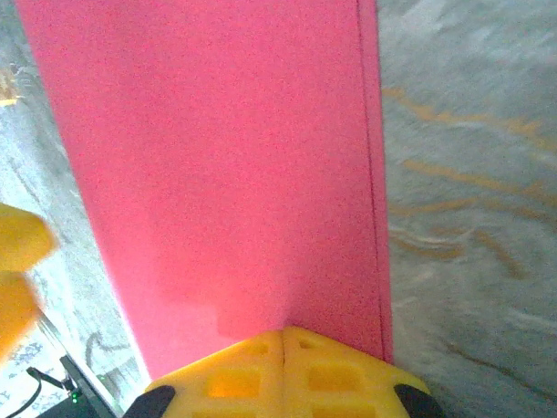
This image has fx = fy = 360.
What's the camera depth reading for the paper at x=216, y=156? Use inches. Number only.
4

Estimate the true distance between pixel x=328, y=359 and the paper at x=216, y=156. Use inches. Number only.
2

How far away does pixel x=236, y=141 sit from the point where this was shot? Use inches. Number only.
3

